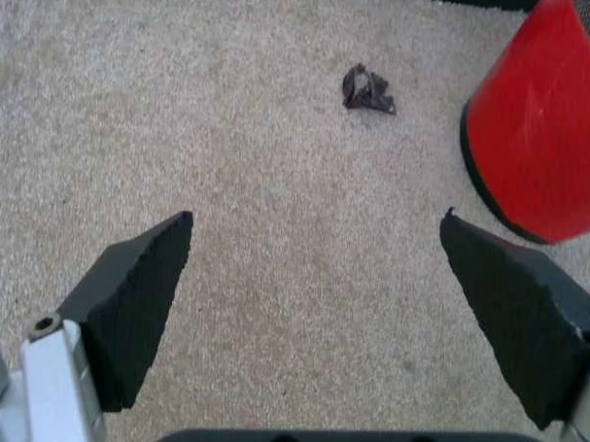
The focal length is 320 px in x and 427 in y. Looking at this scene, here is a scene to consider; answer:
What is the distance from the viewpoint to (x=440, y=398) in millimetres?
308

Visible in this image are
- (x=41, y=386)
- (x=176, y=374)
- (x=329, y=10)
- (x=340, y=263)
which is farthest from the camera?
(x=329, y=10)

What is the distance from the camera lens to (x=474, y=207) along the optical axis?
38.7 cm

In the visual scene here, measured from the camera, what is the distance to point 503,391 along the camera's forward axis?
32.4 cm

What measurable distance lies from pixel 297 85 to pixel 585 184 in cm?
29.7

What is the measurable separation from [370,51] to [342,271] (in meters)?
0.237

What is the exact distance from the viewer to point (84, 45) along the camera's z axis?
1.085ft

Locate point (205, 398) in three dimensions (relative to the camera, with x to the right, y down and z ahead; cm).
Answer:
(-7.5, 11.1, 26.2)

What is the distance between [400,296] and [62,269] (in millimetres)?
316

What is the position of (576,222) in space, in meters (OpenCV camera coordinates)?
(0.298, 0.001, 0.339)

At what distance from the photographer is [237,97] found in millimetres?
353

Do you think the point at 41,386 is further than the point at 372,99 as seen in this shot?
No

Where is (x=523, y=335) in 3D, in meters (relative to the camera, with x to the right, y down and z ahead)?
(0.063, 0.024, 0.088)

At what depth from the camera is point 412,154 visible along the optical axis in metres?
0.388

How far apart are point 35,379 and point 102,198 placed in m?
0.263

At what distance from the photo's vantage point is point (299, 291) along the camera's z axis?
306mm

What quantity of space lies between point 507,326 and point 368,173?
279mm

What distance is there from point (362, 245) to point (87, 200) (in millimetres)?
268

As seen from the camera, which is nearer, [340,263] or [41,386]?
[41,386]

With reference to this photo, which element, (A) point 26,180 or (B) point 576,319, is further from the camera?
(A) point 26,180

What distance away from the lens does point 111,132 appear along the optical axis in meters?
0.309

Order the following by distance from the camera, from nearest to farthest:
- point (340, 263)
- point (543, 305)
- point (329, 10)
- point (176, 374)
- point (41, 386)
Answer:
point (41, 386), point (543, 305), point (176, 374), point (340, 263), point (329, 10)

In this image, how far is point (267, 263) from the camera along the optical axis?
1.006 feet
